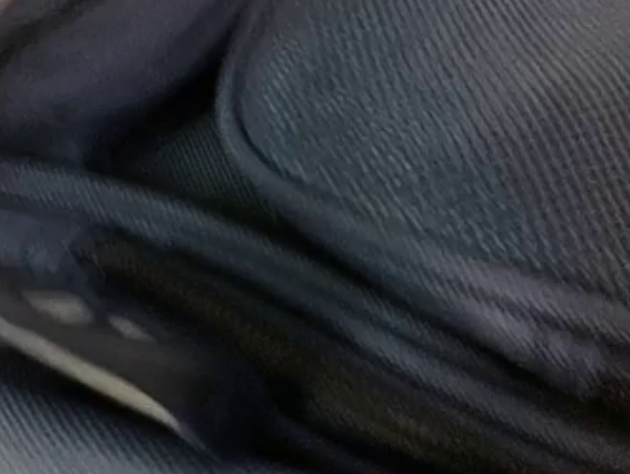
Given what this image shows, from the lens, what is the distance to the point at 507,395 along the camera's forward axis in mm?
74

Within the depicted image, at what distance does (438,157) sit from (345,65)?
0.082 feet

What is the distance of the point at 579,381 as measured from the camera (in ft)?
0.238

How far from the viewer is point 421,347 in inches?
3.31

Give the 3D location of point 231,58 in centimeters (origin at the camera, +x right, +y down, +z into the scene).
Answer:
(-1.5, -3.2, 11.4)

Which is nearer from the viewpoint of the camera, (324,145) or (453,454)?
(453,454)

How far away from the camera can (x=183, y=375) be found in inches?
2.61

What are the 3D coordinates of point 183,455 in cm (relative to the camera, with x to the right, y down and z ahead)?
(-1.3, 2.2, 6.3)

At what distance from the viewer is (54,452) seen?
0.062 metres

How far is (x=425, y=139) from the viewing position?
0.316 ft

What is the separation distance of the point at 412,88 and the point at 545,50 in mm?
25

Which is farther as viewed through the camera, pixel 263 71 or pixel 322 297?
pixel 263 71

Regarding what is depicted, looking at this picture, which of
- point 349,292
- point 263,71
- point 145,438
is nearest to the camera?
point 145,438

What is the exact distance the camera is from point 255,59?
0.111m

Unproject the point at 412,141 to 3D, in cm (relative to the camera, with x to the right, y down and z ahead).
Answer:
(1.4, -1.4, 9.6)

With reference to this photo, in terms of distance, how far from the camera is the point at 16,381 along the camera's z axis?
68 millimetres

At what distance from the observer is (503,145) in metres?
0.094

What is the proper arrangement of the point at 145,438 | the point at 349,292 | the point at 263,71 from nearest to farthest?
the point at 145,438
the point at 349,292
the point at 263,71

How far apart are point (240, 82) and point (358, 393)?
0.057 metres

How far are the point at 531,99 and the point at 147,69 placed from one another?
69 mm

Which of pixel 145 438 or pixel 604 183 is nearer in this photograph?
pixel 145 438

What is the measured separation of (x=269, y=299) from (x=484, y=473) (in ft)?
0.120
